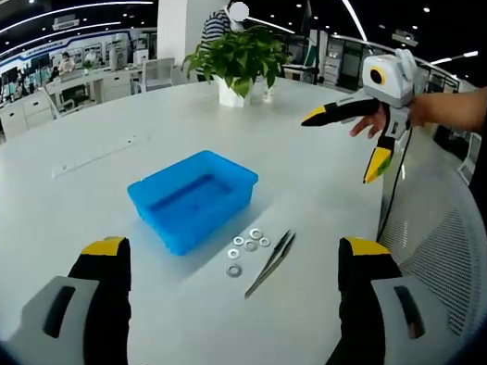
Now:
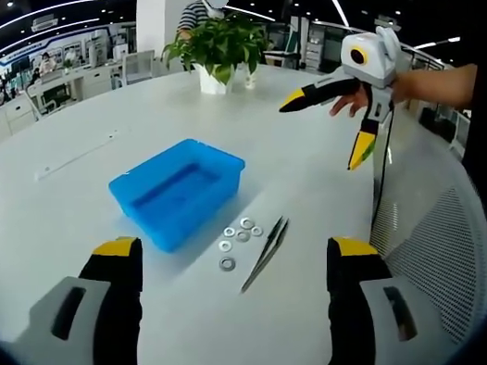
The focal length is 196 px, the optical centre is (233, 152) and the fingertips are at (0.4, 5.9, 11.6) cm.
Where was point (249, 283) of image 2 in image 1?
[252, 290]
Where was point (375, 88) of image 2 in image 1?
[393, 108]
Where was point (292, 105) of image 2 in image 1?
[313, 120]
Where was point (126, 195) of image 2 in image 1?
[143, 200]
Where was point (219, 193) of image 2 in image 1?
[232, 203]
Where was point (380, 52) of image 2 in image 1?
[398, 73]
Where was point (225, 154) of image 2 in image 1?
[240, 167]
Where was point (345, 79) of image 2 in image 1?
[365, 99]
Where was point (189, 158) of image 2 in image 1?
[205, 169]
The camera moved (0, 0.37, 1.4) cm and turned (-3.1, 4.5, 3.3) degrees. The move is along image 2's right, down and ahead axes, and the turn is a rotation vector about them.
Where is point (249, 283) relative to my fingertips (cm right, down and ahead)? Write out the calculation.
Same point in image 1: (252, 290)
Lens distortion: too large to triangulate
Estimated depth ≈ 17.8 cm
Right of the camera ≈ 1.8 cm
Down from the camera ≈ 14.2 cm
Offset = (right, down, depth) - fingertips = (1.8, 14.2, 17.8) - (0.4, 5.9, 11.6) = (1.4, 8.3, 6.2) cm
Is that point where the fingertips would close? no
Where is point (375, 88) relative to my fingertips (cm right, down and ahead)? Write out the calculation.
Same point in image 1: (393, 108)
Lens distortion: too large to triangulate
Estimated depth ≈ 20.3 cm
Right of the camera ≈ 19.3 cm
Down from the camera ≈ -8.7 cm
Offset = (right, down, depth) - fingertips = (19.3, -8.7, 20.3) - (0.4, 5.9, 11.6) = (18.9, -14.6, 8.7) cm
Is that point where the fingertips would close? no
